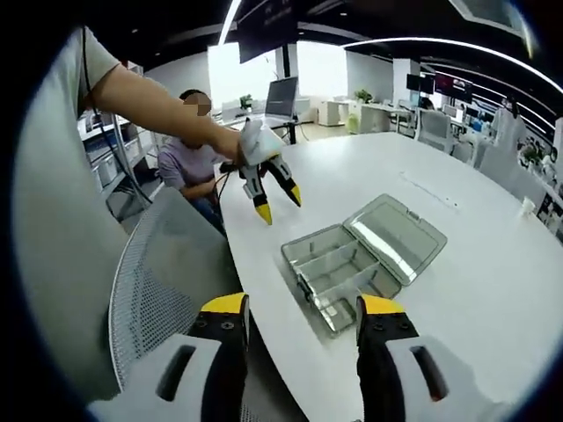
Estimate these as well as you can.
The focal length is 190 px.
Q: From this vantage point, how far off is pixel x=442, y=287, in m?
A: 0.237 meters
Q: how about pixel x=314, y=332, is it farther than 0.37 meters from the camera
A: no
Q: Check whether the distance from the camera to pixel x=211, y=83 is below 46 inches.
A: no
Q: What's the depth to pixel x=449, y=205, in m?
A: 0.421 meters
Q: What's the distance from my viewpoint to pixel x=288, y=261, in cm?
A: 27.0 centimeters
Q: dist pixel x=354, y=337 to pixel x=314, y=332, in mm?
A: 57 millimeters
